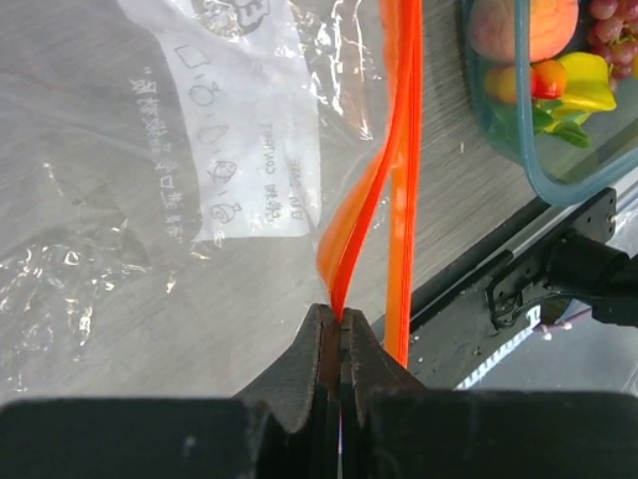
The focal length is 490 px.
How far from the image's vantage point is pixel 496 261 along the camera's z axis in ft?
1.508

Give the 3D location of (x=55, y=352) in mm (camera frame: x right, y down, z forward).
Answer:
(-145, 62, 272)

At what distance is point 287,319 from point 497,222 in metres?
0.220

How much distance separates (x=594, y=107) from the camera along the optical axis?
1.158 ft

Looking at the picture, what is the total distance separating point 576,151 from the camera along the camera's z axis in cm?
45.6

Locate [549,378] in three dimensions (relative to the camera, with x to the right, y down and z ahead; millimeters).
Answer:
(301, 181, 609)

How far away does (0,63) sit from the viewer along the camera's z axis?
219 mm

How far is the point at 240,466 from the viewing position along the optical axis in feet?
0.103

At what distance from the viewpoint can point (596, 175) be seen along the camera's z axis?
0.367 meters

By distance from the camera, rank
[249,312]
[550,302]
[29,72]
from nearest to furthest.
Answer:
1. [29,72]
2. [249,312]
3. [550,302]

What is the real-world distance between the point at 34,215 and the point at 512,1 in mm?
288

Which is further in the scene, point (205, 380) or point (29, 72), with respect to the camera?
point (205, 380)

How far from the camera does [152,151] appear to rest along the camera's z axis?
26.3 centimetres

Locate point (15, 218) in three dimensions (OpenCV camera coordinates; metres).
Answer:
(-0.146, -0.010, 0.241)

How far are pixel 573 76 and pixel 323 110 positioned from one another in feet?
0.641

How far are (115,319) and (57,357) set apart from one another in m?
0.035

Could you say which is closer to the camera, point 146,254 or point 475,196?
point 146,254

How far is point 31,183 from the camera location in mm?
240

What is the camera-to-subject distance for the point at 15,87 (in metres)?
0.224

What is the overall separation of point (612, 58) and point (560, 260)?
189mm

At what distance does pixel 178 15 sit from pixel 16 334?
0.602ft

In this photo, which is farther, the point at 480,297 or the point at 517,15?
the point at 480,297

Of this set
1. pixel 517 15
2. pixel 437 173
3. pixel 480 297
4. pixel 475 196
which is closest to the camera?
pixel 517 15
